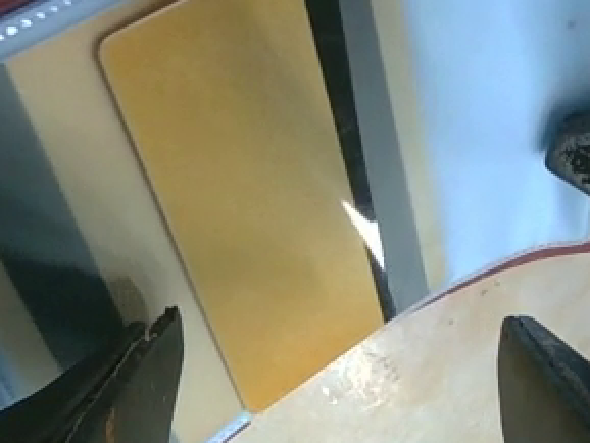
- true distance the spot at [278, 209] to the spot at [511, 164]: 0.055 meters
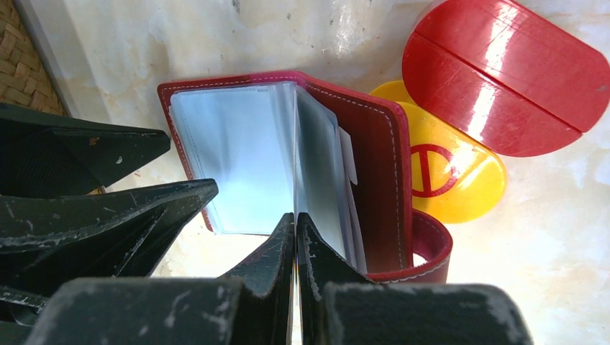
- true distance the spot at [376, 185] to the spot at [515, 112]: 0.051 meters
